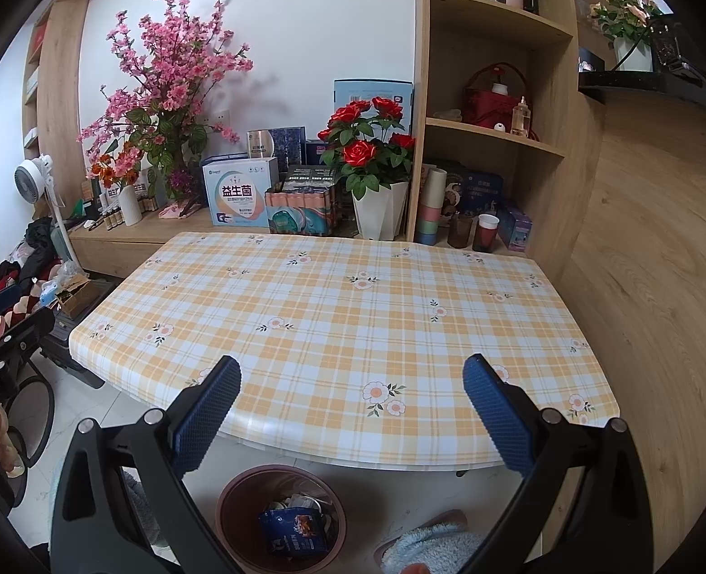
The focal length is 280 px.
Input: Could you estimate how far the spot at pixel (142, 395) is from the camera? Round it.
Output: 36cm
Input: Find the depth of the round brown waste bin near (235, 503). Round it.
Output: 43cm
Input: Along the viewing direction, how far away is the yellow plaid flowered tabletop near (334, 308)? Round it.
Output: 55cm
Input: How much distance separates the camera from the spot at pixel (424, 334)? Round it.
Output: 49cm
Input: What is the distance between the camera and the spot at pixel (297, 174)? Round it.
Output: 89cm
